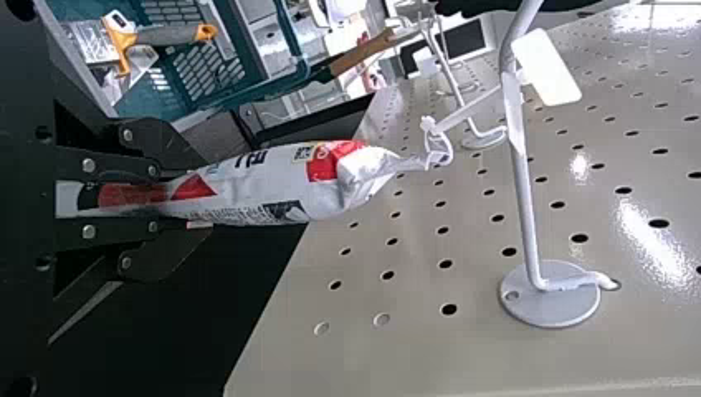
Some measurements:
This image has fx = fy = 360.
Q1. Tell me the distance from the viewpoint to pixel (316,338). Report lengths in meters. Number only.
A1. 0.158

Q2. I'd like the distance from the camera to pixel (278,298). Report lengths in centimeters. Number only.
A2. 19.6

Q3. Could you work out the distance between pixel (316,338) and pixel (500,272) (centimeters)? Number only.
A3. 8.5

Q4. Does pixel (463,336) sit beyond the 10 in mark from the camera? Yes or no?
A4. no

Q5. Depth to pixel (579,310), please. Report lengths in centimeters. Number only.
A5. 12.0

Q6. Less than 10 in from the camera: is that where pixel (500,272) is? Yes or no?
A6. yes

